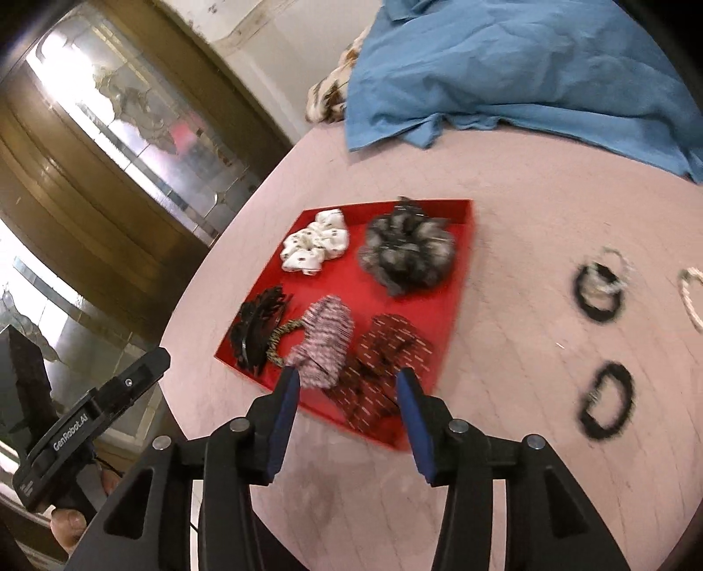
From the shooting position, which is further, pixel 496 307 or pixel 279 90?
pixel 279 90

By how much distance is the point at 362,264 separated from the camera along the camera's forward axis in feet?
0.918

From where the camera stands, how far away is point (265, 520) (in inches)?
7.65

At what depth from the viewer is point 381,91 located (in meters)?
0.412

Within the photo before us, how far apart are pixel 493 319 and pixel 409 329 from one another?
0.076 metres

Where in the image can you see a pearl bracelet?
(692, 299)

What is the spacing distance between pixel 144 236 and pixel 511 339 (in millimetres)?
997

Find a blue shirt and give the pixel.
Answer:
(505, 66)

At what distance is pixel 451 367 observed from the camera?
0.659 ft

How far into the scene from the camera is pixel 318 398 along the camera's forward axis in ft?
0.780

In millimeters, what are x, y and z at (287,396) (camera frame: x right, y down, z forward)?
(-22, 34, 95)

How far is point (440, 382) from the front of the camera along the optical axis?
0.199 metres

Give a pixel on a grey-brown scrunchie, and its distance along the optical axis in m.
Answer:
[407, 255], 0.224 m

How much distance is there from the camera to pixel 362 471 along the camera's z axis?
184 mm

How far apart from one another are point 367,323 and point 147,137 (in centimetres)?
99.3

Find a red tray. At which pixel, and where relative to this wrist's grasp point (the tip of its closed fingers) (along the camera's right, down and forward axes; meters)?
[457, 281], offset (0.088, -0.055, 0.075)

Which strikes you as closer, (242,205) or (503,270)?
(503,270)

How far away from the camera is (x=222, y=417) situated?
0.284 m

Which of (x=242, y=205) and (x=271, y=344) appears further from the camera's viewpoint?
(x=242, y=205)

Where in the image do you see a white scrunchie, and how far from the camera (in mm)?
(317,242), 324 mm

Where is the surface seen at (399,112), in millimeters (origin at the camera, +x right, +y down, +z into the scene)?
(102, -371, 419)

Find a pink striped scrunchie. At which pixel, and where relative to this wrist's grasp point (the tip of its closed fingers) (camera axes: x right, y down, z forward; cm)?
[325, 343], offset (-1.6, -0.8, 6.5)

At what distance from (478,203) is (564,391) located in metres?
0.225
